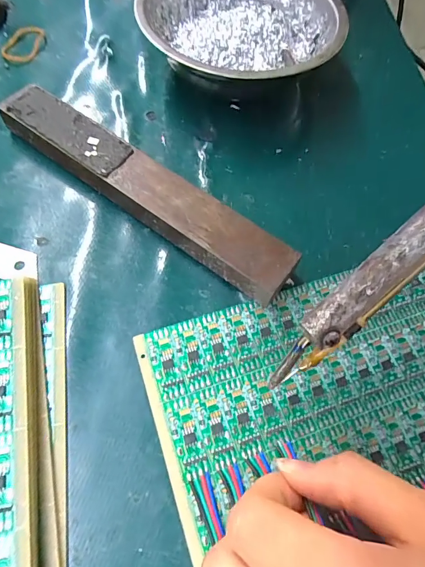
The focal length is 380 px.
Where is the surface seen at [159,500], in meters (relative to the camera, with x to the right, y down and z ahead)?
(-0.021, 0.086, 0.152)

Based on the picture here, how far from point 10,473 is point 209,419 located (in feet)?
0.25

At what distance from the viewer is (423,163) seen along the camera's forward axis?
0.773 feet

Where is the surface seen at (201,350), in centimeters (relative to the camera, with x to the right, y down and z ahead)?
(-0.5, 3.1, 17.6)

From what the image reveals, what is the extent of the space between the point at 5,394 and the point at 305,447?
0.410ft

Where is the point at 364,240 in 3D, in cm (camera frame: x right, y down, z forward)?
(8.4, -2.4, 20.8)

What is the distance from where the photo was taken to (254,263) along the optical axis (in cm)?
17.8

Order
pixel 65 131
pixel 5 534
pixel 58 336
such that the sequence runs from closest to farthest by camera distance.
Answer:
pixel 5 534 → pixel 58 336 → pixel 65 131

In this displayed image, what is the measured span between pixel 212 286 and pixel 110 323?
0.175ft

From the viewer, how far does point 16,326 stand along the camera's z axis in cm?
16.3

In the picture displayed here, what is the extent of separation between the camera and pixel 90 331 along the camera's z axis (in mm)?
179

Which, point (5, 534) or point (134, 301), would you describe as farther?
point (134, 301)

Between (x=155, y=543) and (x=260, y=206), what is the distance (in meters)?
0.17

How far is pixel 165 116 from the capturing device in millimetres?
242

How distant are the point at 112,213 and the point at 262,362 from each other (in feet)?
0.37

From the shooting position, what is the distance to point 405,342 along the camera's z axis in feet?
0.60

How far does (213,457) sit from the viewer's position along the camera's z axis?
0.16m

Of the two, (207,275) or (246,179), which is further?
(246,179)

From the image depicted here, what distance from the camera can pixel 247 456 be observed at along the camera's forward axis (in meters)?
0.16

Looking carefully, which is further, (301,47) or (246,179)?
(301,47)

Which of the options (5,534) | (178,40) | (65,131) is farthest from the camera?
(178,40)

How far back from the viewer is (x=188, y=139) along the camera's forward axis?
23.6 cm

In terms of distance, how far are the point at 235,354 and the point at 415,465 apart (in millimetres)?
89
